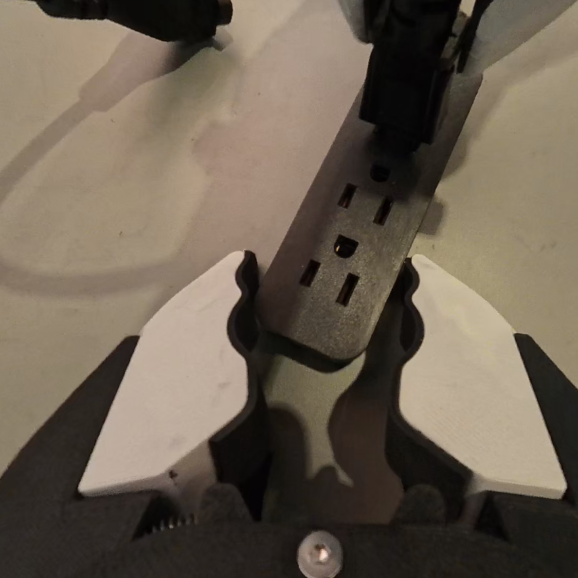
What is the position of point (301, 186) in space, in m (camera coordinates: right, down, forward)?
(0.007, -0.041, 0.154)

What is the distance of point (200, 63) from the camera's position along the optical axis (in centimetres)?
17.2

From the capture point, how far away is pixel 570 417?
0.218ft

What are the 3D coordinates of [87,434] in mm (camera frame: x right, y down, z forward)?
(-35, 25, 75)

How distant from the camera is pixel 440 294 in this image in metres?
0.10

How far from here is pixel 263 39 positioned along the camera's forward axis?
171 mm

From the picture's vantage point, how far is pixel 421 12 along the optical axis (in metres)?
0.08

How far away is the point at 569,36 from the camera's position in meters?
0.15

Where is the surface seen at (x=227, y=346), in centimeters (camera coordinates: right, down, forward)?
(-1.3, 1.3, 9.0)

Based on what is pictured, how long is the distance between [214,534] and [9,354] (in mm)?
132

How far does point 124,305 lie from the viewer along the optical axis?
0.499ft

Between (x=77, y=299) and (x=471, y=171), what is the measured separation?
0.16 metres

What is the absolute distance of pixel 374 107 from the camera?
11.4 cm

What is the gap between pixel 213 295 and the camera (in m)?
0.11

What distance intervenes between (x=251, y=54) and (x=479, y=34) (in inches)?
4.49
